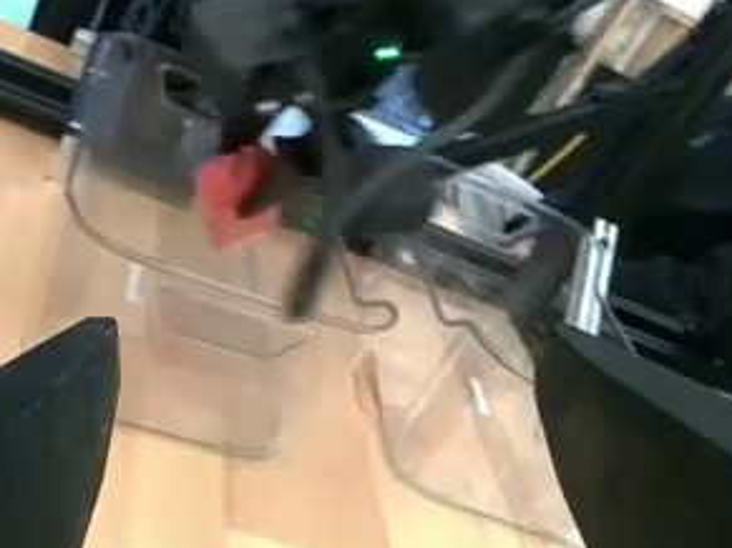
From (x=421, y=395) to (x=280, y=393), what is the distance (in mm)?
175

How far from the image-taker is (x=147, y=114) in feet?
1.872

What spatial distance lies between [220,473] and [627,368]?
1.147 feet

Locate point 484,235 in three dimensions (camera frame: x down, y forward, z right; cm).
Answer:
(-3.4, 71.0, 9.7)

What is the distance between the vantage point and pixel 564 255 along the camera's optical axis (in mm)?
708

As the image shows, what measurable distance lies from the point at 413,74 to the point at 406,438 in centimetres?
25.7

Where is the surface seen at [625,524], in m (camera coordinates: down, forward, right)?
(0.026, 0.092, 0.027)

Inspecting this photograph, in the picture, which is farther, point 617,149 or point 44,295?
point 617,149

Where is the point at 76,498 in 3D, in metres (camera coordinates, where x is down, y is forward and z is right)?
(0.025, 0.087, -0.032)

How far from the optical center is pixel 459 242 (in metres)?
0.707

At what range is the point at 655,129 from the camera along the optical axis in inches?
26.77

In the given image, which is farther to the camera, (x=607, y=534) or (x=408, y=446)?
(x=408, y=446)

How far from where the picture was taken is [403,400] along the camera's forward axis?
1.809 feet

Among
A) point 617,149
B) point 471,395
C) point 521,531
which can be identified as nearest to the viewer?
point 521,531

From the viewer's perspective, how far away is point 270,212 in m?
0.474

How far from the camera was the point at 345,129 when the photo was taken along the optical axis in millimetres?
398

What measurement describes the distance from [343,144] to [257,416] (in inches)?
5.74

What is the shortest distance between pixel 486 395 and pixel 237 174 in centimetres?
26.0

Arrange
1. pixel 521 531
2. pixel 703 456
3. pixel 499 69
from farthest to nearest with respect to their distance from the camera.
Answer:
pixel 521 531, pixel 499 69, pixel 703 456

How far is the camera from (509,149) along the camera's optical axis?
0.655 metres

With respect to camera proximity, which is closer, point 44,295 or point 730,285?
point 44,295

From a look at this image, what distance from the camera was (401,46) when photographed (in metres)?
0.352

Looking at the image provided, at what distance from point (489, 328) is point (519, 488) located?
18.6cm
